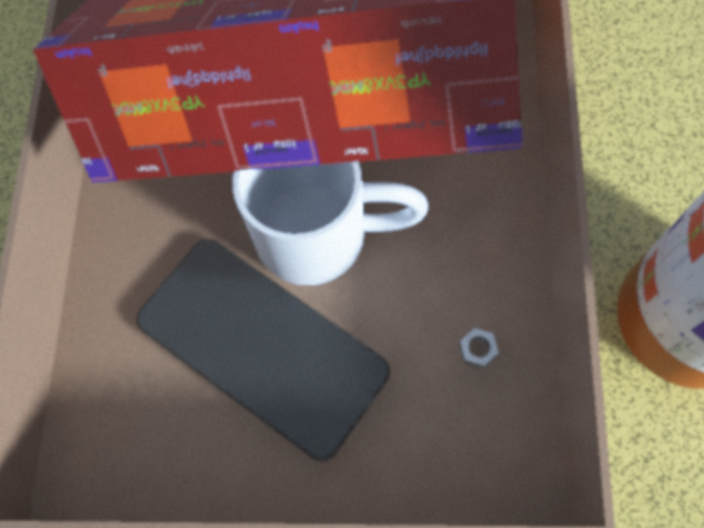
The distance between the camera and the point at x=414, y=352 comes out to 454 millimeters.
Relative to the camera, the phone located at x=264, y=349 is deeper than the box located at x=294, y=68 by 98 millimeters.
A straight line from the phone located at x=264, y=349 to the nut located at x=482, y=337 would be 125 millimeters long.
For the point at x=578, y=163 versus the mug located at x=313, y=209, the deeper object is the mug located at x=313, y=209.
In camera coordinates, the nut located at x=482, y=337 has a depth of 447 millimeters.
